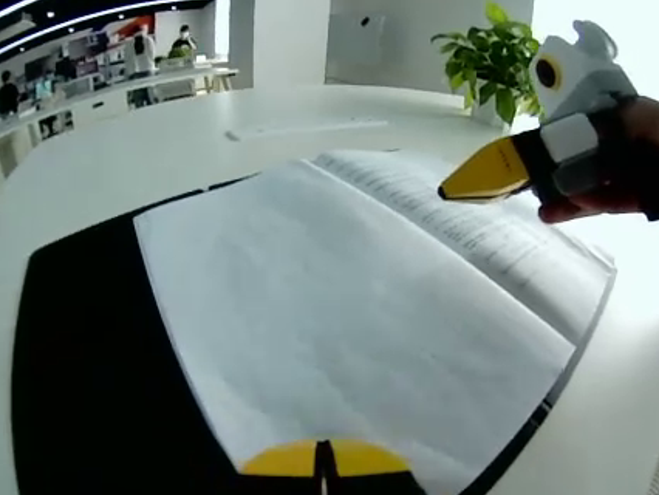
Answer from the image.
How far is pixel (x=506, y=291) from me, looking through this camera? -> around 19.0 centimeters
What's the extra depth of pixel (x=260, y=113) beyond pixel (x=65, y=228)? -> around 36.1 centimeters
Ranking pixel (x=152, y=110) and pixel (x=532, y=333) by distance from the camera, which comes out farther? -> pixel (x=152, y=110)
